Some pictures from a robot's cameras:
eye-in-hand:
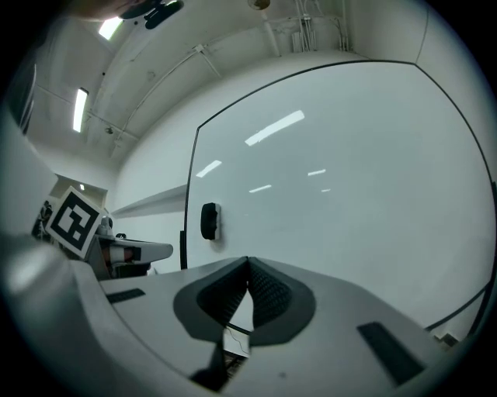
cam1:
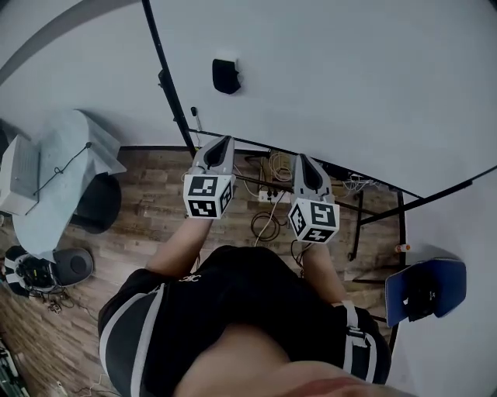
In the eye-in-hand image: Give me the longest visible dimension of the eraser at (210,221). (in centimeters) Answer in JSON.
{"estimate_cm": 11.1}
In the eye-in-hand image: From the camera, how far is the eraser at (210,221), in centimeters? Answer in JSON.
{"estimate_cm": 33.1}
